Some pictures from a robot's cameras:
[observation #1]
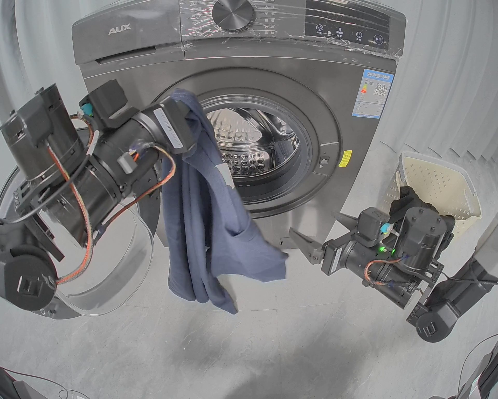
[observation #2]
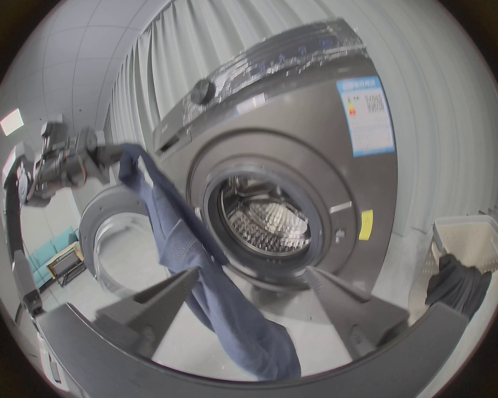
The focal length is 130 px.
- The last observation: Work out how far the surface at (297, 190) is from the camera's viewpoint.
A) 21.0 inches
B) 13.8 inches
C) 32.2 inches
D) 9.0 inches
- D)
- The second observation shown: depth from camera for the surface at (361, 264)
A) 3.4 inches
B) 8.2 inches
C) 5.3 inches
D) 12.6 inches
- B)
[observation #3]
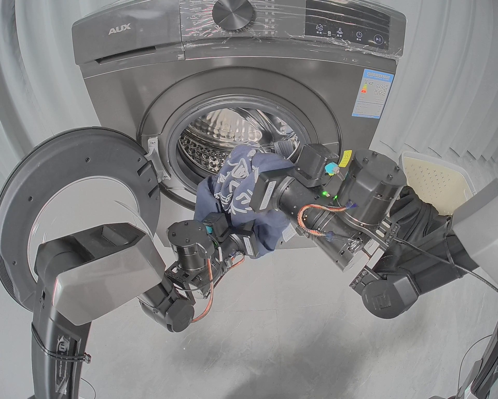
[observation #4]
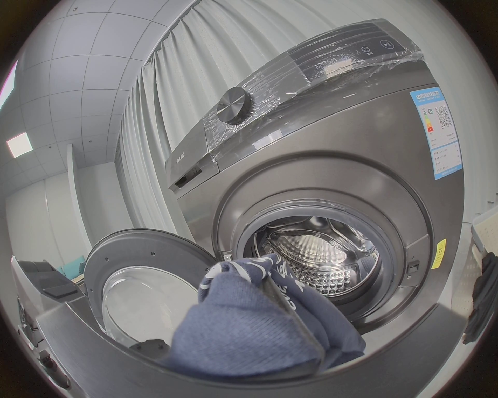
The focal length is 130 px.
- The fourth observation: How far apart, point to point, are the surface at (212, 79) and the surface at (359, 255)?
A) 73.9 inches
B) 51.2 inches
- B)
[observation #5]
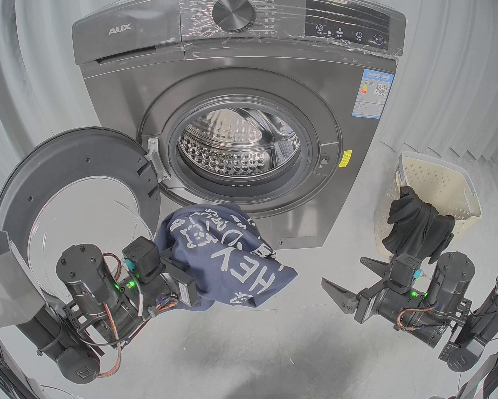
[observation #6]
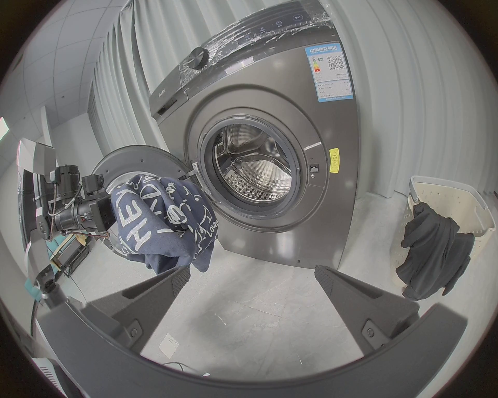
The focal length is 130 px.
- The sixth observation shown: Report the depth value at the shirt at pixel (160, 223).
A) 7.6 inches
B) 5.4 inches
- B)
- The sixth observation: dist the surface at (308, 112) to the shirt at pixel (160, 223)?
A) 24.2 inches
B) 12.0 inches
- B)
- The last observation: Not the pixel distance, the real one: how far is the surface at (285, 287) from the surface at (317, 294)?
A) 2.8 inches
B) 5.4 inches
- B)
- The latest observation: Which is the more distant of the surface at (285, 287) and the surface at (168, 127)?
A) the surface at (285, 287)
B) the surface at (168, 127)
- A)
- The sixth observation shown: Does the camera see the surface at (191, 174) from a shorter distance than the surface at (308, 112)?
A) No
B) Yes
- A)
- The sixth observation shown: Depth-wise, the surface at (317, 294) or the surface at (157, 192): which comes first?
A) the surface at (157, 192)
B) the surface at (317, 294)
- A)
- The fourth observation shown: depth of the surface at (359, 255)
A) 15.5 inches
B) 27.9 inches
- A)
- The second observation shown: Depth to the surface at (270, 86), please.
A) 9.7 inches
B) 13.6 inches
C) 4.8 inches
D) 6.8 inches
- D)
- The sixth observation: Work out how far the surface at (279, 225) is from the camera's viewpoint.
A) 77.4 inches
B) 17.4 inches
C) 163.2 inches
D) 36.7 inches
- B)
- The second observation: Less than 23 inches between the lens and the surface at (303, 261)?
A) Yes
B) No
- A)
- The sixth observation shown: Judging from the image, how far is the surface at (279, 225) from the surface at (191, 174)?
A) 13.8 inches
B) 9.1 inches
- A)
